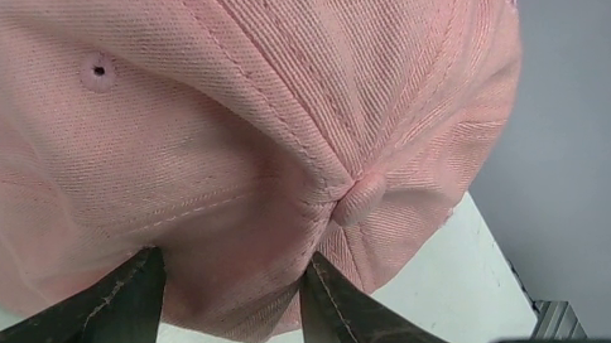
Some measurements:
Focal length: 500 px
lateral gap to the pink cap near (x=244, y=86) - 0.005 m right
